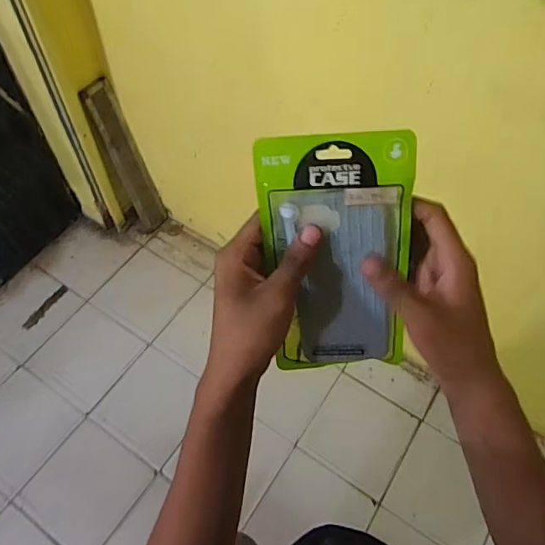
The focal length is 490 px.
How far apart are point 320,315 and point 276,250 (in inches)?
2.86

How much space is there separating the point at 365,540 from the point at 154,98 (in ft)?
4.652

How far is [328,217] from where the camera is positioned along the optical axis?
1.194ft

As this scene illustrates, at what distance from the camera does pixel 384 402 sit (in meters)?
1.640

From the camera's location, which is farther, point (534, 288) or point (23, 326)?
point (23, 326)

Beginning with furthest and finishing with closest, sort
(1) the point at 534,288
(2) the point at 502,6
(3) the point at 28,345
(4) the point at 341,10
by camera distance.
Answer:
1. (3) the point at 28,345
2. (1) the point at 534,288
3. (4) the point at 341,10
4. (2) the point at 502,6

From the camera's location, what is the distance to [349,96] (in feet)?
3.547

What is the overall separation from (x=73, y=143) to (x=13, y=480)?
1092 millimetres

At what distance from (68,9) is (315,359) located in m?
1.356

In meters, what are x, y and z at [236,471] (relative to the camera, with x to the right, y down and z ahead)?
(-0.031, 0.168, 0.412)

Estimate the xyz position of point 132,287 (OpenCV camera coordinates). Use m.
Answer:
(-0.531, 0.056, 1.861)

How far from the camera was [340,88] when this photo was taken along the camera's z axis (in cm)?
108.3

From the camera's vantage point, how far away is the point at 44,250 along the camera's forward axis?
77.15 inches

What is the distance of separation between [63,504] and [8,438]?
301 millimetres

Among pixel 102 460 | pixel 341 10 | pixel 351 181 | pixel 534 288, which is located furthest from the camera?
pixel 102 460

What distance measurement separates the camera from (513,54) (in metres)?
0.822

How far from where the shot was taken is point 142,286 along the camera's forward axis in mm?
1856

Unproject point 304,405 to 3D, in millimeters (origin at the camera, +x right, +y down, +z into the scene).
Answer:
(116, 478, 1750)

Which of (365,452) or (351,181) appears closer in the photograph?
(351,181)

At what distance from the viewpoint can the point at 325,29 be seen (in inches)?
39.30

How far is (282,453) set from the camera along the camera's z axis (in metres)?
1.565

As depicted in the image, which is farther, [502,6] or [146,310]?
[146,310]

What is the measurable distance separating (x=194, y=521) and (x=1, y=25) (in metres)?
1.381
